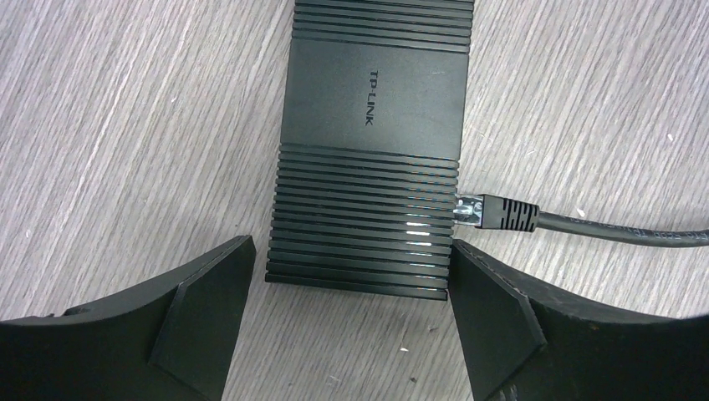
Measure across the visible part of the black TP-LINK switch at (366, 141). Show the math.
Real size ≈ 6.3 cm
Edges: (281, 133), (459, 150)
Size in the image = √((459 − 281)² + (150 − 133)²) = 179 px
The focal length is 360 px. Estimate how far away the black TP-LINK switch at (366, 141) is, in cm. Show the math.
Distance = focal length × real size ÷ size in the image = 360 × 6.3 ÷ 179 = 12.7 cm
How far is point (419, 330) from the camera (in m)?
0.153
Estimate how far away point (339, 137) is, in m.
0.128
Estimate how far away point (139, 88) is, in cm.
15.8
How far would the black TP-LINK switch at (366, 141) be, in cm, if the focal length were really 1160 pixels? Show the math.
Distance = focal length × real size ÷ size in the image = 1160 × 6.3 ÷ 179 = 40.8 cm
